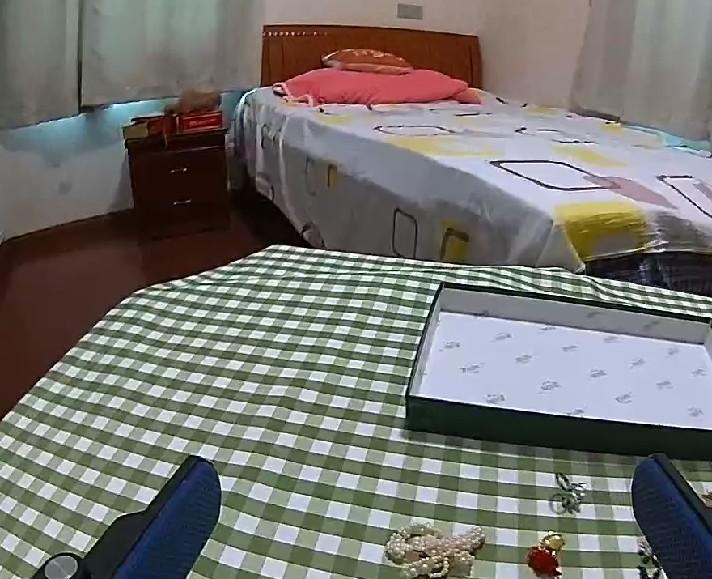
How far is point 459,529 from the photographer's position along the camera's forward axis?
0.976ft

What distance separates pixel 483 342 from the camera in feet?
1.633

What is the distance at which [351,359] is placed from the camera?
478 mm

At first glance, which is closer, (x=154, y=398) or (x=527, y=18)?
(x=154, y=398)

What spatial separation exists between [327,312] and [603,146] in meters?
1.223

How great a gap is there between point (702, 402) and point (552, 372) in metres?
0.159

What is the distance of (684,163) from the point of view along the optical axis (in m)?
1.313

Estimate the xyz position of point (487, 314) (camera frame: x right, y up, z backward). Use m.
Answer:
(0.145, -0.027, -0.541)

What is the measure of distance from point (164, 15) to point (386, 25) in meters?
1.242

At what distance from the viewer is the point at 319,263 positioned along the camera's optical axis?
73.8 cm

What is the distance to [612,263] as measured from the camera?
0.760 m

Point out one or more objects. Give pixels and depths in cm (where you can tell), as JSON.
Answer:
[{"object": "green checked tablecloth", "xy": [282, 414], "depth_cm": 40.7}, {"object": "empty tray", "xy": [588, 427], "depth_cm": 33.3}, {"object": "pearl strand", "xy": [433, 552]}]

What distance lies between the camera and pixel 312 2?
2.357m

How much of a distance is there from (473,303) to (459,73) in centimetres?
268.7

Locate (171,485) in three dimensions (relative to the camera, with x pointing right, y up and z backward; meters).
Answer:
(-0.040, -0.040, -0.095)

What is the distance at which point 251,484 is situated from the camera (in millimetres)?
336

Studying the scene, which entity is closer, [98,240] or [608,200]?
[608,200]

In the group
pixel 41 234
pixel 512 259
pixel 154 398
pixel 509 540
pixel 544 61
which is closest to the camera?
pixel 509 540
